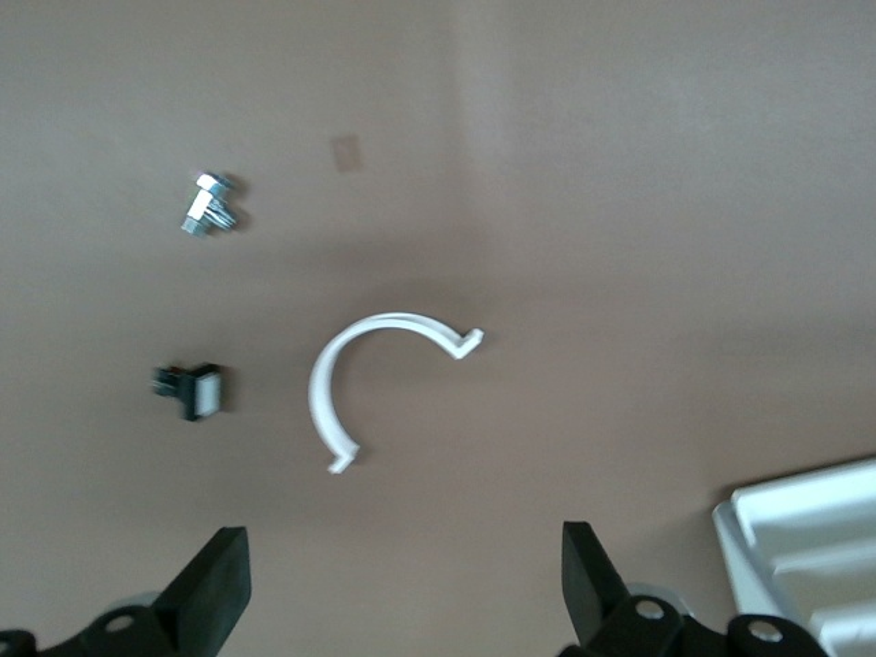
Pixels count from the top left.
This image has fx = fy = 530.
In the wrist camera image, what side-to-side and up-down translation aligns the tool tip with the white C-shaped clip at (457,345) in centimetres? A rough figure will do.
Right: 2 centimeters; up: 3 centimeters
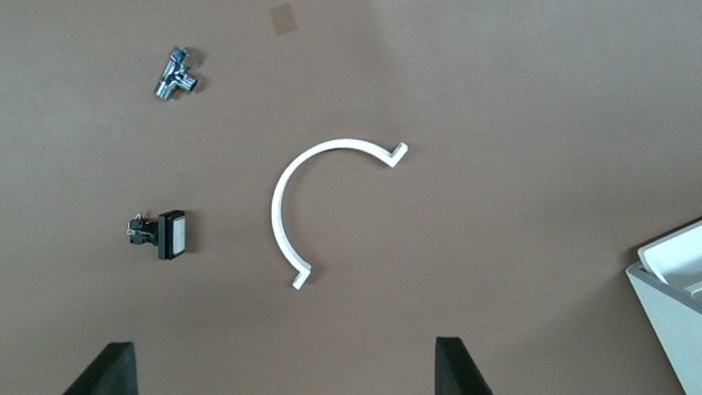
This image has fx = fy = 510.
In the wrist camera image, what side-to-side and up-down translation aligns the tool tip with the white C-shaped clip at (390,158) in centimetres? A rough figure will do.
Right: 8 centimeters; up: 3 centimeters
